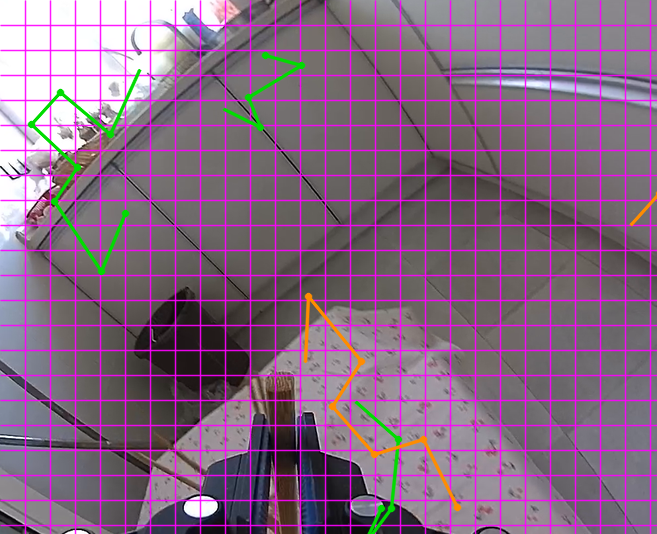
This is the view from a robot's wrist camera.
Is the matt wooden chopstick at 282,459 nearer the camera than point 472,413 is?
Yes
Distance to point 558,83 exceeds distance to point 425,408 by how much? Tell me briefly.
3.9 inches.
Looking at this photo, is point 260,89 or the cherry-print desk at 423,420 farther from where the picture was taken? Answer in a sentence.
The farther one is point 260,89.
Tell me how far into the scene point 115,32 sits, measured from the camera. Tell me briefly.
Close to 55.5 inches.
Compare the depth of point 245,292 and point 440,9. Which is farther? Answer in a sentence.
Point 245,292 sits farther back.
